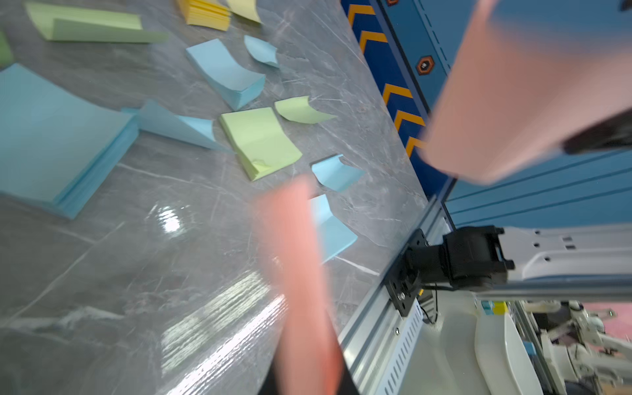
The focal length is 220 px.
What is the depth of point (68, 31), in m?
0.18
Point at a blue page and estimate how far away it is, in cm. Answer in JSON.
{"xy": [336, 176], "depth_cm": 35.7}
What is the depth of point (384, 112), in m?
0.59
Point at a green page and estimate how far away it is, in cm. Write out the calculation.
Location: (266, 151)
Endpoints: (246, 110), (277, 169)
Apparent size = sqrt((277 - 246)^2 + (169 - 110)^2) = 67 px
True size ≈ 7.8 cm
Depth = focal length * true size / apparent size = 220 * 7.8 / 67 = 25.6 cm
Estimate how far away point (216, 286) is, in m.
0.20
